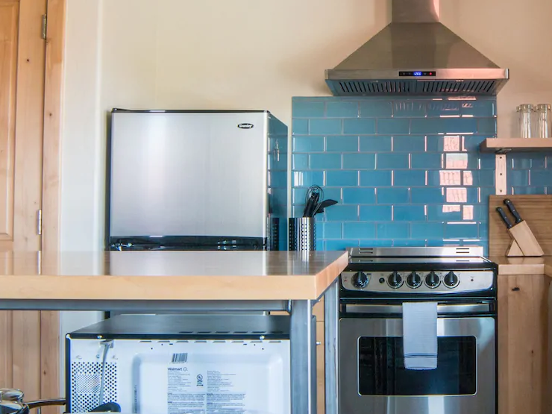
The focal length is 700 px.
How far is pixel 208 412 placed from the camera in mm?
1504

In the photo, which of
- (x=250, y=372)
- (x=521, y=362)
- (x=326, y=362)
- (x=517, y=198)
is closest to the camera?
(x=250, y=372)

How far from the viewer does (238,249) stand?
2.93 m

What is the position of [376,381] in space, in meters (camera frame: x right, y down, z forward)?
(0.40, 0.69, 2.74)

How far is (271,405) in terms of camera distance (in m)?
1.48

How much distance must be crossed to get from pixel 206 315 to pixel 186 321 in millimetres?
88

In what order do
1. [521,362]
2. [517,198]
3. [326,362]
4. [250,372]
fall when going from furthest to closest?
[517,198] > [521,362] > [326,362] > [250,372]

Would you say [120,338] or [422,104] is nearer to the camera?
[120,338]

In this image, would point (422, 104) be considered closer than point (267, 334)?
No

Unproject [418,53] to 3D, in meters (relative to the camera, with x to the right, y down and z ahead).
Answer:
(0.64, -0.69, 3.13)

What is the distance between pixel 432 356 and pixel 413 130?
1196 mm

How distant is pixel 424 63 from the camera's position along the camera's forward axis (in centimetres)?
306

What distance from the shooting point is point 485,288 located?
272cm

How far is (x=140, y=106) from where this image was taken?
3.34 meters

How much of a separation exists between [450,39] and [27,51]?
1811 mm

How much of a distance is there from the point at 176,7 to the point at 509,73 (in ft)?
5.45

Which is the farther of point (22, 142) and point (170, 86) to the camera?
point (170, 86)

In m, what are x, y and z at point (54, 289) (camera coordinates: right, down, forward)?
(-0.37, 0.14, 1.23)

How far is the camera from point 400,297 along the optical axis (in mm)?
2743

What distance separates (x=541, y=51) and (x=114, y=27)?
6.51 ft

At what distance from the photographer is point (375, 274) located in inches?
109

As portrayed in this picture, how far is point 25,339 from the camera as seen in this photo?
9.25 feet

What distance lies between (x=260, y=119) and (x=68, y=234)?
2.93ft
